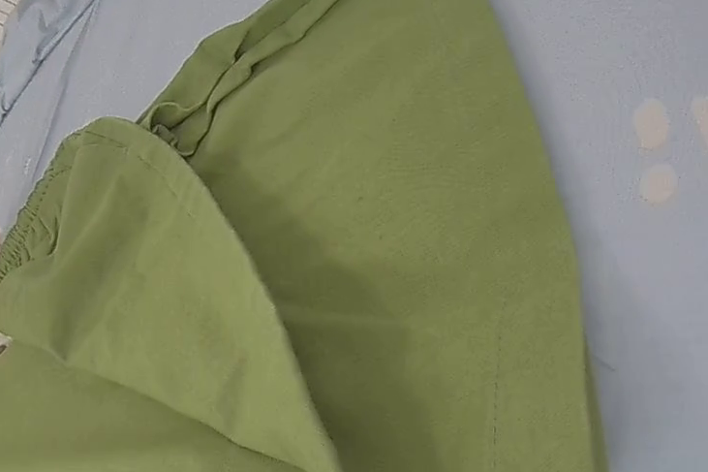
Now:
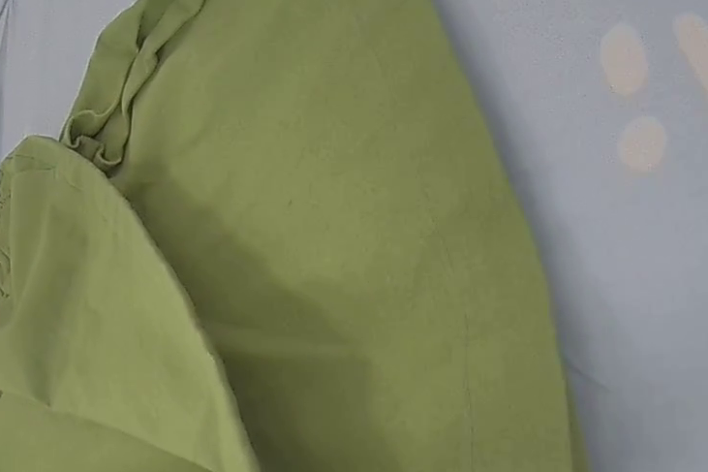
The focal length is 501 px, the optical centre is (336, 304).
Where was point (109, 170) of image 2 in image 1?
[184, 156]
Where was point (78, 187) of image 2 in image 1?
[151, 164]
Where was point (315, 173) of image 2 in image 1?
[388, 178]
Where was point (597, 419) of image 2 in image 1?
[603, 391]
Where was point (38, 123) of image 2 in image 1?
[110, 110]
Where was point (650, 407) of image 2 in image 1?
[649, 382]
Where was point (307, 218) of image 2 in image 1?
[374, 213]
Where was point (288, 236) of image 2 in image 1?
[352, 226]
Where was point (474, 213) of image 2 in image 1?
[522, 218]
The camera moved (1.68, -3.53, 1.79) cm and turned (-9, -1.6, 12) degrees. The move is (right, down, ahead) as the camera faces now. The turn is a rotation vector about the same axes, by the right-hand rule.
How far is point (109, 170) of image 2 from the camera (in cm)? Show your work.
Match in image 1: (184, 156)
Lens distortion: too large to triangulate
Estimated depth ≈ 24.1 cm
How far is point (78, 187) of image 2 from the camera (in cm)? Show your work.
Match in image 1: (151, 164)
Lens distortion: too large to triangulate
Estimated depth ≈ 23.0 cm
